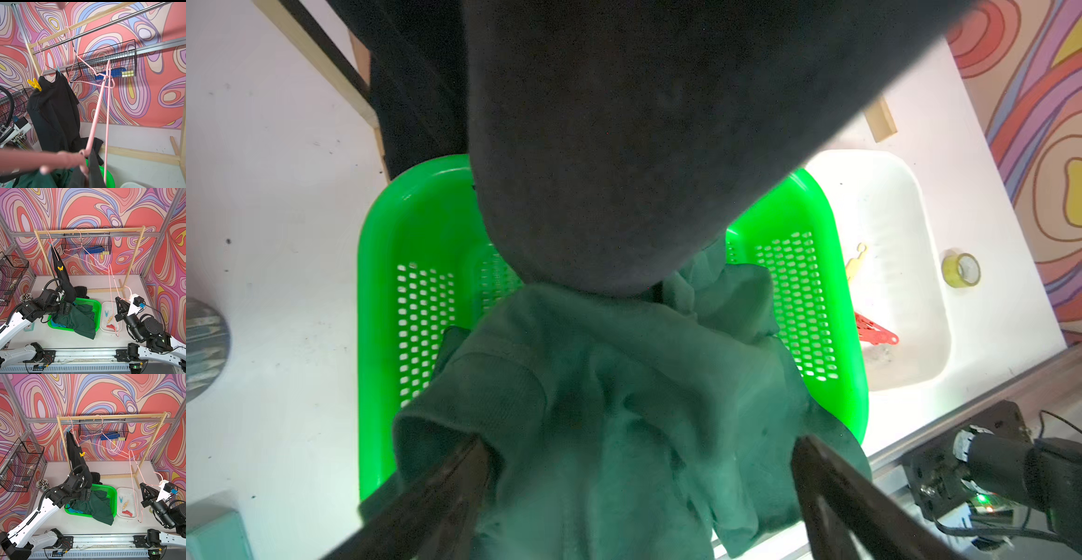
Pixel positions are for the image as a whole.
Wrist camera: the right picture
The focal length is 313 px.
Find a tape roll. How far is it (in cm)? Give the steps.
Position in the image: (960, 269)
Edges: (960, 253), (960, 288)
Apparent size = 288 - 253 = 35 px
Physical size ≈ 4.6 cm
Distance from the camera = focal length * physical size / apparent size = 313 * 4.6 / 35 = 41.1 cm
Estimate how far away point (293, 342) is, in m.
0.268
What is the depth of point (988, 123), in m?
0.537
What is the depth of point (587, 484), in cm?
12.7
